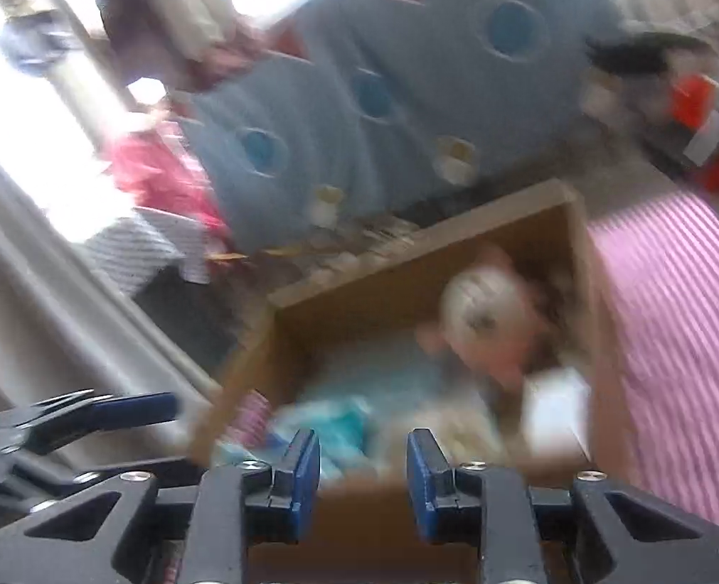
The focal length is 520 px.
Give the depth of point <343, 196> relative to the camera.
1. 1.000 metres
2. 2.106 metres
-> 2. 2.106 metres
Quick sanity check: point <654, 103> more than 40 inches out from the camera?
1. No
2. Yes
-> 2. Yes
